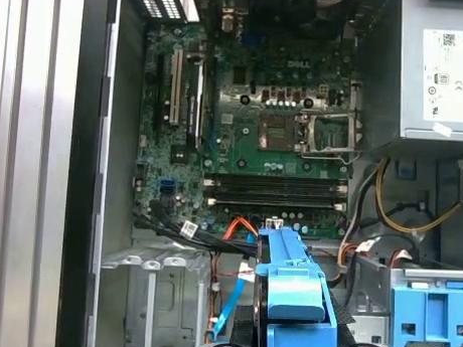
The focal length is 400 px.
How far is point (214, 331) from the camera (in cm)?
37.9
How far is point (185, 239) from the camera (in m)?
0.39
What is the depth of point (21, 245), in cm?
46.5
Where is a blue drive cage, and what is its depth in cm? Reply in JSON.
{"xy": [302, 323], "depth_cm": 12.2}
